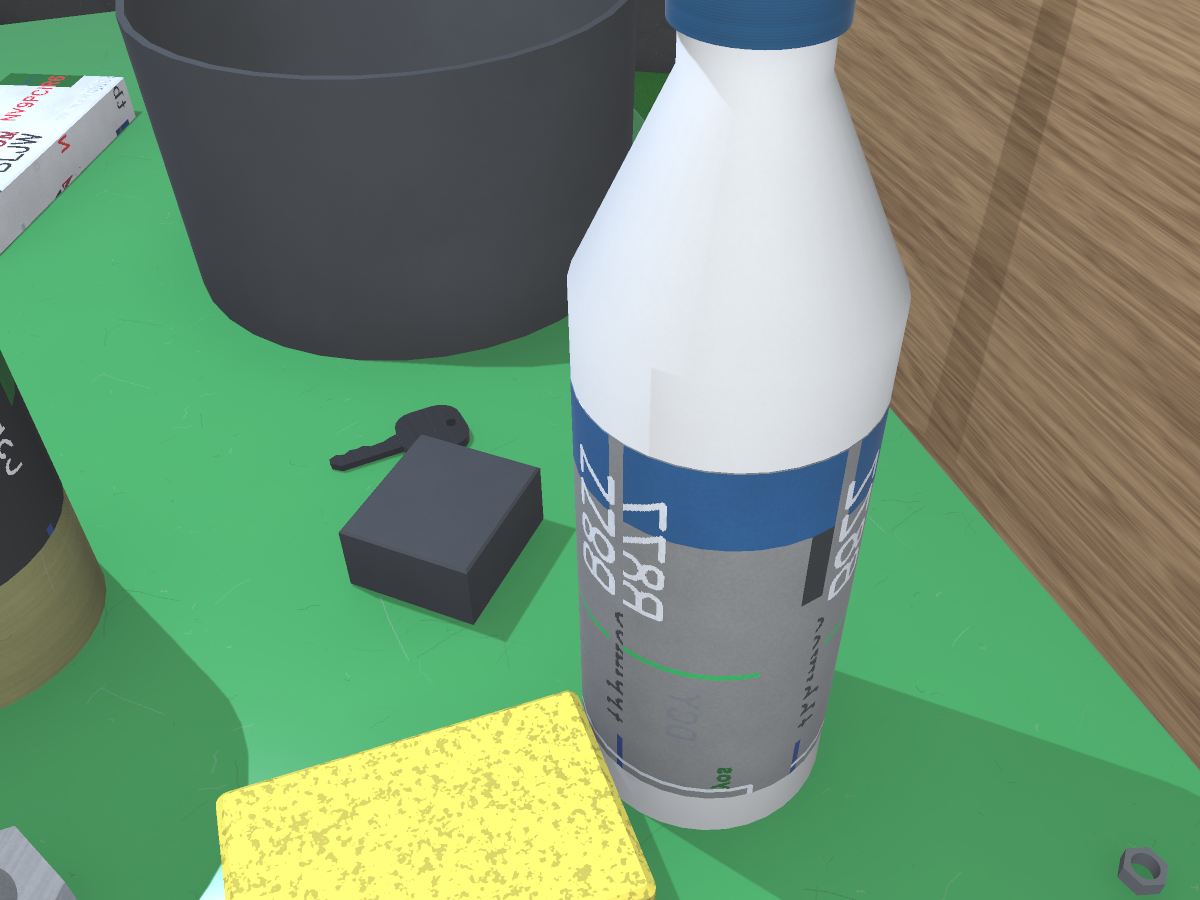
<question>Could you estimate how far the block seen at (443, 528) is from the camera in centimetres?</question>
<answer>The distance between the lens and the block seen at (443, 528) is 32.8 cm.</answer>
<question>Would you say the key seen at (406, 433) lies more than 50 cm from where the camera is?</question>
<answer>no</answer>
<question>Is the gap between the camera and the bottle seen at (728, 413) smaller than 12 cm?</question>
<answer>no</answer>
<question>Tell me how far into the scene the nut seen at (1148, 862) sits, measured from the camera. Give it in centimetres.</question>
<answer>The nut seen at (1148, 862) lies at roughly 26.9 cm from the camera.</answer>
<question>I'd like to know which is nearer the camera: point (577, 407) or point (591, 701).</question>
<answer>Weighing point (577, 407) against point (591, 701) for camera distance, the nearer is point (577, 407).</answer>
<question>Which is nearer in depth, point (695, 642) or point (174, 59)?</question>
<answer>Of point (695, 642) and point (174, 59), the one in front from the camera's view is point (695, 642).</answer>
<question>Which has the larger depth value, point (554, 146) or point (1038, 137)?</question>
<answer>Of point (554, 146) and point (1038, 137), the one sitting further away is point (1038, 137).</answer>
